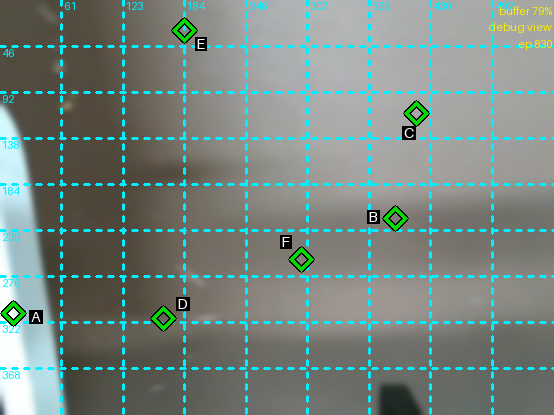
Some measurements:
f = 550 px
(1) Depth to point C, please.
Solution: About 24.2 cm
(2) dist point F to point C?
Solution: About 8.6 cm
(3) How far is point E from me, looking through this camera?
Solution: About 24.9 cm
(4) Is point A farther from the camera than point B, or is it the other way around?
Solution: Point B
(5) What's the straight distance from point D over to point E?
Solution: About 14.2 cm
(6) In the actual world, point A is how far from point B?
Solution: About 18.0 cm
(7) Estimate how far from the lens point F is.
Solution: About 26.2 cm
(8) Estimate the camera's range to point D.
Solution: About 27.7 cm
